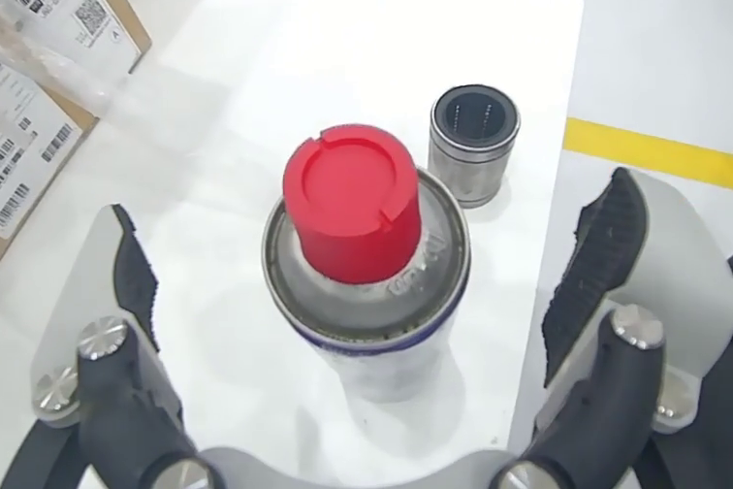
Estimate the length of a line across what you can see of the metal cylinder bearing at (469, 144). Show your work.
Physical size: about 5.0 cm
Opposite edges: (429, 131), (509, 157)
Apparent size = sqrt((509 - 429)^2 + (157 - 131)^2) = 84 px
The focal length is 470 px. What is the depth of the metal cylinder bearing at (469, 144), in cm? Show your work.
Distance = focal length * physical size / apparent size = 470 * 5.0 / 84 = 28.0 cm
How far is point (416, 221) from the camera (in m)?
0.119
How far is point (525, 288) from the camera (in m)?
0.288
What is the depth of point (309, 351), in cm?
28.1
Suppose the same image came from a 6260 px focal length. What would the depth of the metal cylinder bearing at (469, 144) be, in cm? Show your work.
Distance = focal length * physical size / apparent size = 6260 * 5.0 / 84 = 372.6 cm
